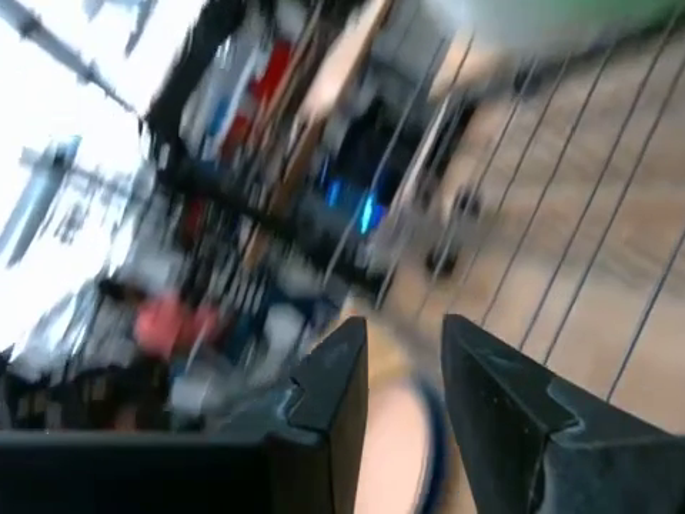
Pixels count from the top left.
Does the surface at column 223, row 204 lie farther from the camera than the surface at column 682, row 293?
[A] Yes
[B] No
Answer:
A
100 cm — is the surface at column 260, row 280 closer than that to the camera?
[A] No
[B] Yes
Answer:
A
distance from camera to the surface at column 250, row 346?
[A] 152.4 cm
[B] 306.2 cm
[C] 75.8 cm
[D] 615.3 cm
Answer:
B
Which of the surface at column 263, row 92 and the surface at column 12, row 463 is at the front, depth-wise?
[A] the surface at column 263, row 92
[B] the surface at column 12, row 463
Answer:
B
